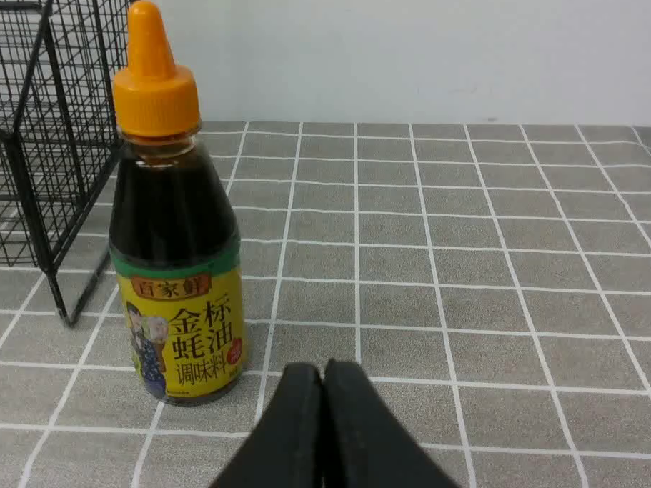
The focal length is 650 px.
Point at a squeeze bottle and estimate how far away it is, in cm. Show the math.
Position in the image: (177, 245)
Edge pixels: (112, 205), (227, 198)
Size in the image = sqrt((227 - 112)^2 + (205 - 198)^2) = 115 px
Actual size: about 4.7 cm
Depth = focal length * actual size / size in the image = 650 * 4.7 / 115 = 26.6 cm
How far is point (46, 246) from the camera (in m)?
0.336
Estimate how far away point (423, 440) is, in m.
0.301
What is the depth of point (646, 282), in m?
0.399
